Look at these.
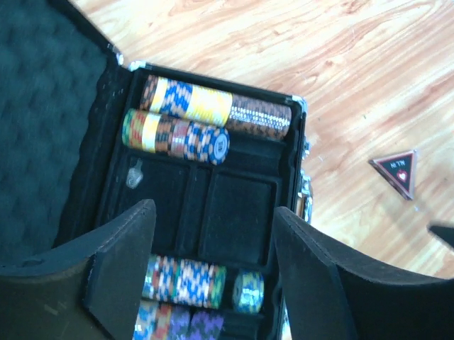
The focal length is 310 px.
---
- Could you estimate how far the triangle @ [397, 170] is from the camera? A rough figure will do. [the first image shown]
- About 16 inches
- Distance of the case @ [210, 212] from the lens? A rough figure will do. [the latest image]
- About 13 inches
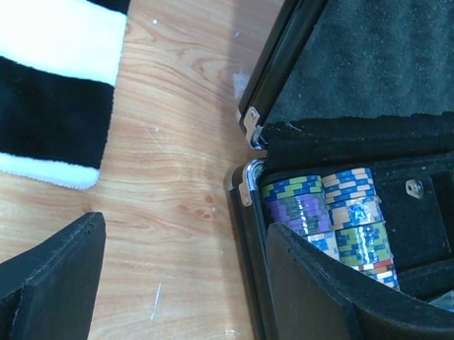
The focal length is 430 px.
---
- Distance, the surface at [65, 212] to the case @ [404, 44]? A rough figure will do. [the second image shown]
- About 9 inches
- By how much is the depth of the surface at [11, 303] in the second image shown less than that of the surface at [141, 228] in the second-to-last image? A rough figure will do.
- 2 inches
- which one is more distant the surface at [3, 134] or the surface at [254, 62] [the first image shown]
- The surface at [254, 62]
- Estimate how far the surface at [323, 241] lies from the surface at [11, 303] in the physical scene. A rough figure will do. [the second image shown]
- About 8 inches
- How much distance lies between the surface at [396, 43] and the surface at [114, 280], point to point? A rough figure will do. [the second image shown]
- About 8 inches
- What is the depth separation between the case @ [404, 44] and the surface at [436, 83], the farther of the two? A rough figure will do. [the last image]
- About 2 inches
